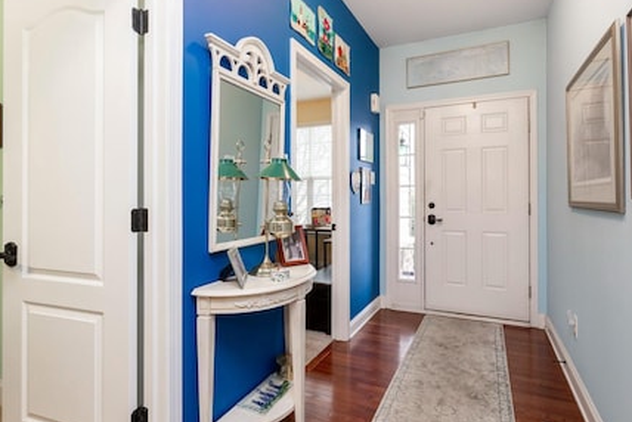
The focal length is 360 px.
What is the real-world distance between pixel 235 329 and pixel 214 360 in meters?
0.17

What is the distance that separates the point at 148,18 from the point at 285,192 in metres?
1.04

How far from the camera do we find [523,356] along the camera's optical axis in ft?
8.87

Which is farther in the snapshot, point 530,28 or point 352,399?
point 530,28

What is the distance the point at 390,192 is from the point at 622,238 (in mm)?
2360

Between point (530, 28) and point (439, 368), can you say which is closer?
point (439, 368)

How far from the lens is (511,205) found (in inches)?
132

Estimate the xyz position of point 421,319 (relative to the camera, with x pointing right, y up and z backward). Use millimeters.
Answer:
(1031, -1051, -3507)

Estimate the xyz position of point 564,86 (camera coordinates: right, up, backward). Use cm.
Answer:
(173, 87, -244)

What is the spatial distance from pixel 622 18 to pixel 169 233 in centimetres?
200

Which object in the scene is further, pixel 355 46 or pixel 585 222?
pixel 355 46

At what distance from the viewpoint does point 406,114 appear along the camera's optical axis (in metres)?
3.70

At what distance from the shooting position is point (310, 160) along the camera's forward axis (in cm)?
540

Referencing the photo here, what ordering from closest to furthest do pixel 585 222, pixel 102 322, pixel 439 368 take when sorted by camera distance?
pixel 102 322
pixel 585 222
pixel 439 368

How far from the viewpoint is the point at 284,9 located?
2068mm

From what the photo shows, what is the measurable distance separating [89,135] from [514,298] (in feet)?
11.7

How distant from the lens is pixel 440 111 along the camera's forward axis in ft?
11.7

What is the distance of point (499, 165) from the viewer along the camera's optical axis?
3.38 meters

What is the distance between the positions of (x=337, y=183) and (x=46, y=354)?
2.12 meters

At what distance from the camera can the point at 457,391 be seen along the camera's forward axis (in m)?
2.21

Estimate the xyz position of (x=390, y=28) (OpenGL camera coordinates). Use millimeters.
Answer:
(716, 1755, -3358)

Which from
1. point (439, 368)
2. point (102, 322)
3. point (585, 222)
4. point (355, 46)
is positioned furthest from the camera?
point (355, 46)

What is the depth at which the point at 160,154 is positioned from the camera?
1314 mm
